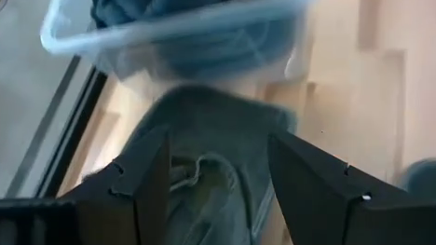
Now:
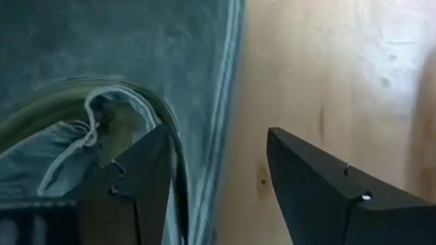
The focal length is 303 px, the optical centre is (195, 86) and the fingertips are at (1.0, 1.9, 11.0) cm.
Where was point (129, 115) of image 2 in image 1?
[215, 175]
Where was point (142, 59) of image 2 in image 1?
[231, 147]
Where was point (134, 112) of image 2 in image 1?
[220, 173]
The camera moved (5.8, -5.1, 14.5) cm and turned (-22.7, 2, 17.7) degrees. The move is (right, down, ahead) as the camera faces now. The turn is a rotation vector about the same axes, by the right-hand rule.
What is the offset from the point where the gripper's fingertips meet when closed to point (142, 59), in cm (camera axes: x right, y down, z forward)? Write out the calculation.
Same point in image 1: (231, 147)
Lens distortion: small
Corrected for the turn = (231, 147) rotated by (22.7, -2, -17.7) degrees = (219, 15)
Parallax in x = 219 - 142 = 77 px
Pixels from centre = 219 - 195 = 24 px
Depth = (focal length * move right - pixels from centre * move ahead) / parallax = (303 * 5.8 - 24 * 14.5) / 77 = (1757.4 - 348) / 77 = 1409.4 / 77 = 18.3 cm
Right of the camera = (x - centre x) * depth / focal length = (142 - 195) * 18.3 / 303 = -3.2 cm
Down from the camera = (y - centre y) * depth / focal length = (59 - 86) * 18.3 / 303 = -1.6 cm
From the fingertips = (right, down, depth) - fingertips = (-3.2, -1.6, 18.3) - (1.0, 1.9, 11.0) = (-4.2, -3.5, 7.3) cm
Would the fingertips close on that exact spot? no
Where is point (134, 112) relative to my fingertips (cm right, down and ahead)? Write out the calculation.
Same point in image 1: (220, 173)
Lens distortion: small
Corrected for the turn = (220, 173) rotated by (22.7, -2, -17.7) degrees = (215, 43)
Parallax in x = 215 - 134 = 81 px
Pixels from centre = 215 - 195 = 20 px
Depth = (focal length * move right - pixels from centre * move ahead) / parallax = (303 * 5.8 - 20 * 14.5) / 81 = (1757.4 - 290) / 81 = 1467.4 / 81 = 18.1 cm
Right of the camera = (x - centre x) * depth / focal length = (134 - 195) * 18.1 / 303 = -3.6 cm
Down from the camera = (y - centre y) * depth / focal length = (112 - 86) * 18.1 / 303 = 1.6 cm
From the fingertips = (right, down, depth) - fingertips = (-3.6, 1.6, 18.1) - (1.0, 1.9, 11.0) = (-4.6, -0.3, 7.1) cm
Would the fingertips close on that exact spot? no
